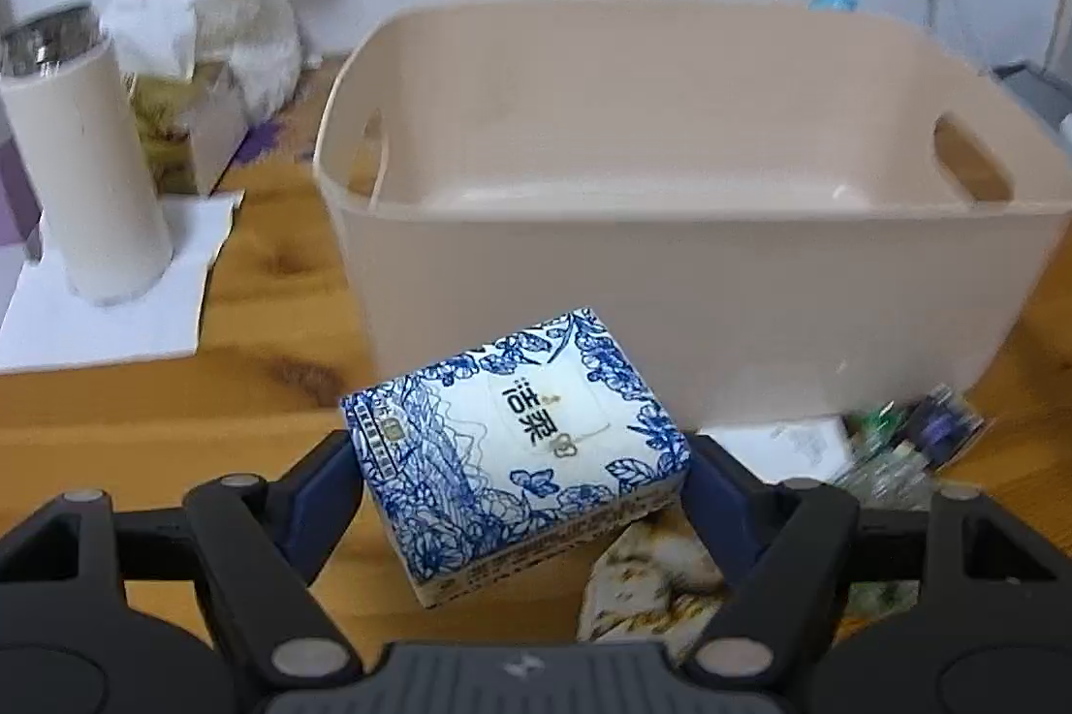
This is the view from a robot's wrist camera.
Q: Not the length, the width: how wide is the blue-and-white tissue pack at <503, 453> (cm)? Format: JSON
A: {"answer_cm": 6.2}
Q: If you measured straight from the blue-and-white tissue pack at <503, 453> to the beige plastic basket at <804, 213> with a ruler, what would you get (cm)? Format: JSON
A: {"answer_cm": 12.2}
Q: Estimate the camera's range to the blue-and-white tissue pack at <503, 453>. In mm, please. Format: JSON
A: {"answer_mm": 144}
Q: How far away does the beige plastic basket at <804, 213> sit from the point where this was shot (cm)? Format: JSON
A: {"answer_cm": 20.9}
